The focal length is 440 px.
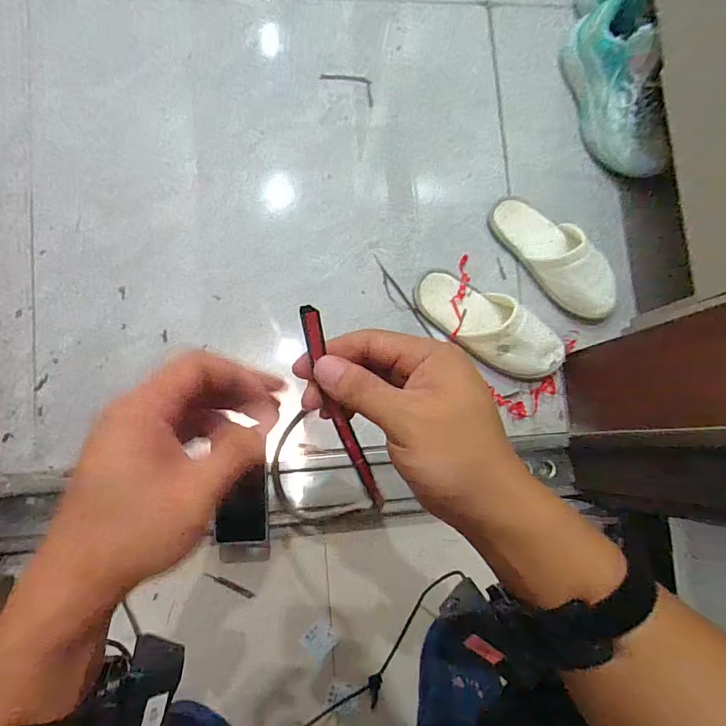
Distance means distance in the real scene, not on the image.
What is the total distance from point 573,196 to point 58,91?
937 millimetres

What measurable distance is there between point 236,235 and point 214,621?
2.079 ft

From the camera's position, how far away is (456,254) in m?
0.814

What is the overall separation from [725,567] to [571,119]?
2.602ft

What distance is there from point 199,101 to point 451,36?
18.29 inches

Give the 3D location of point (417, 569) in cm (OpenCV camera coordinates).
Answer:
(9.1, 35.8, 72.9)

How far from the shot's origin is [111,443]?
203 mm

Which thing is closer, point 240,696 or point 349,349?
point 349,349

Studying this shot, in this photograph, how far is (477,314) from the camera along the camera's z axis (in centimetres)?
78.6

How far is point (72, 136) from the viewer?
750 mm

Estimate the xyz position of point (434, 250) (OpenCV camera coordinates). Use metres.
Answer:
(0.120, -0.188, 0.807)

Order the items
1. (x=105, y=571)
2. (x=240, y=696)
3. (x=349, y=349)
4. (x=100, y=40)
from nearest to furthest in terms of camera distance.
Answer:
(x=105, y=571), (x=349, y=349), (x=240, y=696), (x=100, y=40)

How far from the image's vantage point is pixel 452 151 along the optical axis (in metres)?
0.854

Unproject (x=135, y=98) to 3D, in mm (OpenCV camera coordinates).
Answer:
(-394, -444, 784)

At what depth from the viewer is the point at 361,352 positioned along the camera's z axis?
0.266 m

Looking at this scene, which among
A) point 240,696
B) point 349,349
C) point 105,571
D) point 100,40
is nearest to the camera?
point 105,571

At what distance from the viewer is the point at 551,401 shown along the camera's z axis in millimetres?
800

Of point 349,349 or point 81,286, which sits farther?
point 81,286

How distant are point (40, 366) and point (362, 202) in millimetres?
594

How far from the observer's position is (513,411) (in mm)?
788

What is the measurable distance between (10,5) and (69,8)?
0.307ft

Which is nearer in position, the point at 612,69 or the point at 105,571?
the point at 105,571

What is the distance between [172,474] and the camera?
0.209 m
